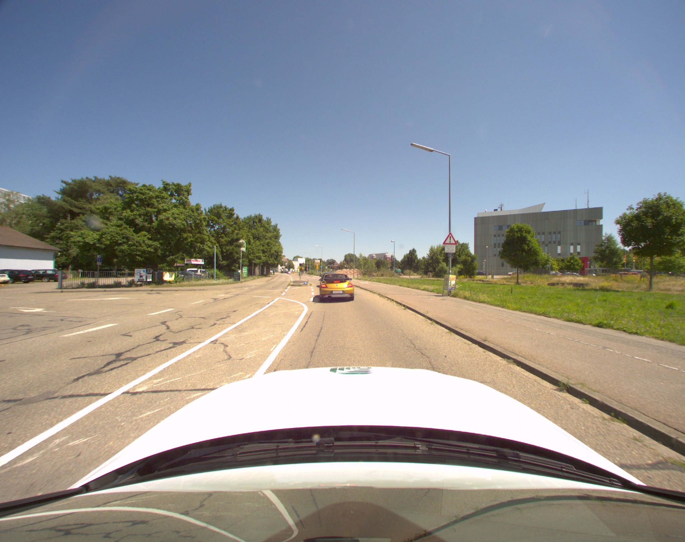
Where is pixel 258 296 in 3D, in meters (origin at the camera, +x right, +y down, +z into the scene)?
(-5.68, 1.67, 16.34)

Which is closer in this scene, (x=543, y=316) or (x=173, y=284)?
(x=543, y=316)

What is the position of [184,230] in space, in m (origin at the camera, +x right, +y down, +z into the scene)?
(-14.85, -3.55, 23.41)

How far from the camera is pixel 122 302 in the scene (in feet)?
43.3

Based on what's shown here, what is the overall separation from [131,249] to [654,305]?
31.1m

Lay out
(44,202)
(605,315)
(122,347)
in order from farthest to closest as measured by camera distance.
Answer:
(44,202), (605,315), (122,347)

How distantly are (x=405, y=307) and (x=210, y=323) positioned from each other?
7.02m

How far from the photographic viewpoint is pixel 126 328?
292 inches

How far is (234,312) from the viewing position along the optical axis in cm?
1012

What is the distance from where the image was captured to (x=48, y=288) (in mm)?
22503

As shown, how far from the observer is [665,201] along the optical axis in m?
17.0

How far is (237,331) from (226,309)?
4865mm

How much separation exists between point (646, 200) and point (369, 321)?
904 inches

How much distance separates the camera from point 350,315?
352 inches

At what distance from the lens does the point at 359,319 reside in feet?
26.8

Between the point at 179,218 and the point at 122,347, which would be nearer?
the point at 122,347

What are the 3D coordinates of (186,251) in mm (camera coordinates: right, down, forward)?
(-15975, -1738, 25414)

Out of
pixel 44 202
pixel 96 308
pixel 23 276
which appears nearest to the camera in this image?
pixel 96 308

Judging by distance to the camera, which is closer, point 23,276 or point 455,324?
point 455,324

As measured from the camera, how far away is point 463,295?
1390cm

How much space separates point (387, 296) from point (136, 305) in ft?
41.5

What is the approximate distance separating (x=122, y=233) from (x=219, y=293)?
998cm

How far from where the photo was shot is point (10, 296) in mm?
15679
